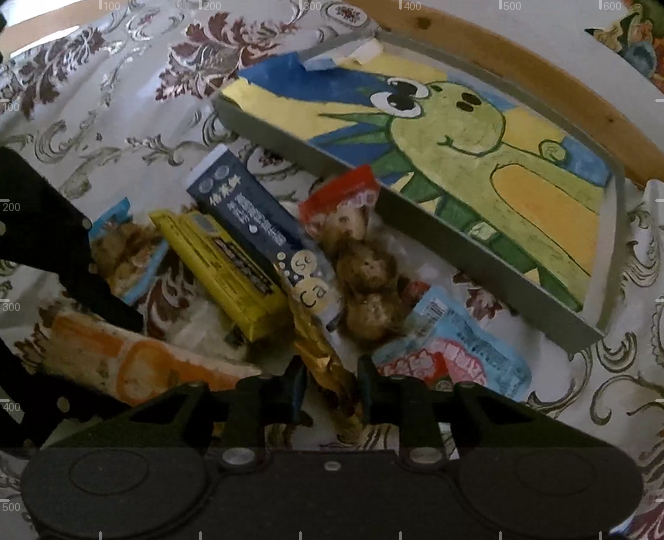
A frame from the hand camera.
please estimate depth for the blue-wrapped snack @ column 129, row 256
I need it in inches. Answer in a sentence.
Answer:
The range from the camera to the blue-wrapped snack @ column 129, row 256 is 7.6 inches.
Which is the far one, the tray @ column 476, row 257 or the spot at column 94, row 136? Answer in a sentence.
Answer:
For the tray @ column 476, row 257 versus the spot at column 94, row 136, the deeper object is the spot at column 94, row 136.
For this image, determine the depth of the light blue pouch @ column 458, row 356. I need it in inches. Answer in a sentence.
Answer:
The depth at the light blue pouch @ column 458, row 356 is 6.6 inches.
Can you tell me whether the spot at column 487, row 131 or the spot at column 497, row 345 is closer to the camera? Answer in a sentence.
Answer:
Of the spot at column 487, row 131 and the spot at column 497, row 345, the lower depth value goes to the spot at column 497, row 345.
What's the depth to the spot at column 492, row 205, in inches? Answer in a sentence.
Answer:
The estimated depth of the spot at column 492, row 205 from the camera is 8.8 inches.
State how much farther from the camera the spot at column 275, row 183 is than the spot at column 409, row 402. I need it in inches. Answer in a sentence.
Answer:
The depth of the spot at column 275, row 183 exceeds that of the spot at column 409, row 402 by 5.8 inches.
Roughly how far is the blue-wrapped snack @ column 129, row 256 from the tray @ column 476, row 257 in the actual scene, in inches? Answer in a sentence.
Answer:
The blue-wrapped snack @ column 129, row 256 and the tray @ column 476, row 257 are 9.0 inches apart.
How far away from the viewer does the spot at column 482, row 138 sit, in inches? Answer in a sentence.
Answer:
The spot at column 482, row 138 is at a depth of 10.5 inches.
